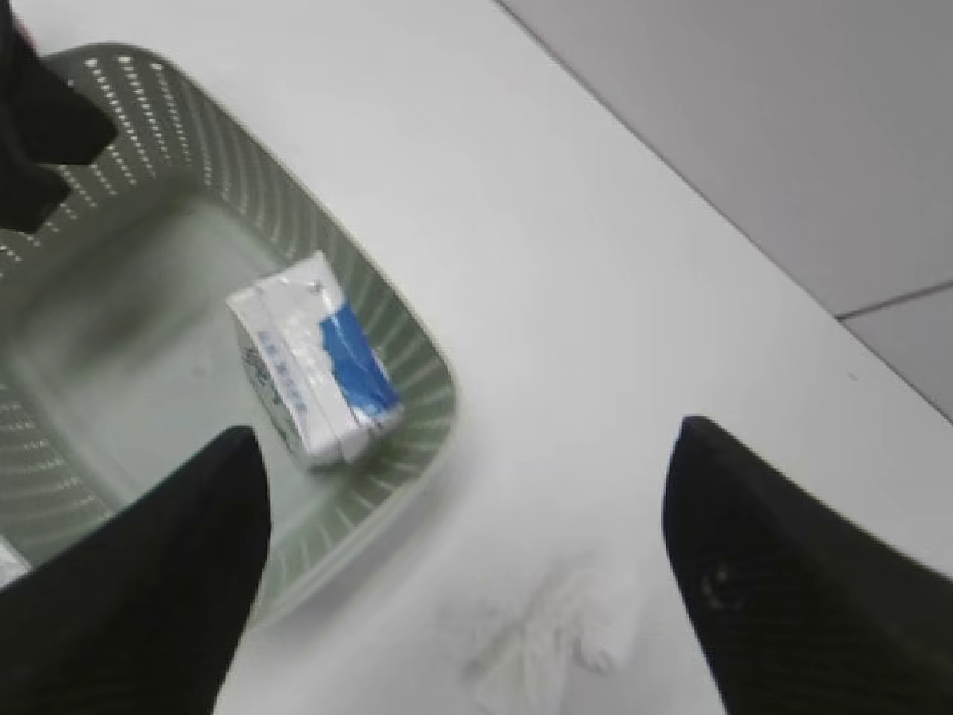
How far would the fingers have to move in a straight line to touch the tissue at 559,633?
277 mm
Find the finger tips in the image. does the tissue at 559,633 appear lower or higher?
lower
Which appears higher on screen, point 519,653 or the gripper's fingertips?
the gripper's fingertips
